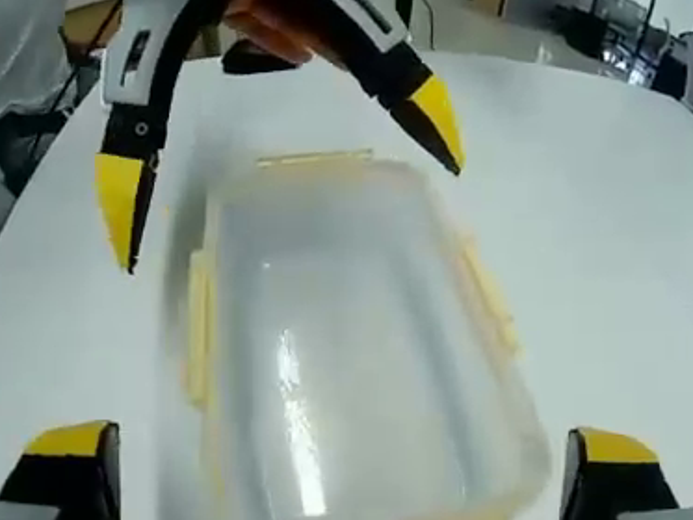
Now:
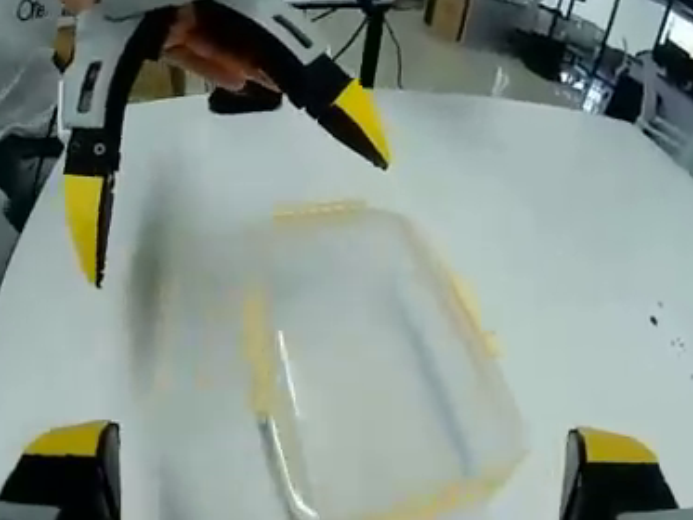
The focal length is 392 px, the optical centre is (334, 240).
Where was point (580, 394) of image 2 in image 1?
[615, 396]
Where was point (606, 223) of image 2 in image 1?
[651, 200]
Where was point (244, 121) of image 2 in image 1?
[259, 81]
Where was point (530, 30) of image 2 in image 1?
[571, 6]
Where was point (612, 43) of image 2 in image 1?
[654, 23]
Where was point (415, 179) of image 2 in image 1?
hidden
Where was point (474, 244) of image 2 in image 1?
[503, 213]
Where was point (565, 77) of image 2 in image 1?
[608, 55]
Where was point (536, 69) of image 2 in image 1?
[578, 47]
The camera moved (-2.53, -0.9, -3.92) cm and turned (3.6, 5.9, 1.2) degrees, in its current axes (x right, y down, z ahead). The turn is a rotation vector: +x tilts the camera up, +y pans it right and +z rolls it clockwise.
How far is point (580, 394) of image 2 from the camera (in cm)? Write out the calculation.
Same point in image 1: (615, 396)
Lens distortion: too large to triangulate
Depth ~ 23.5 cm
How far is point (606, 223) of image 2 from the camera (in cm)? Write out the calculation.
Same point in image 1: (651, 200)
Lens distortion: too large to triangulate
Depth ~ 40.6 cm
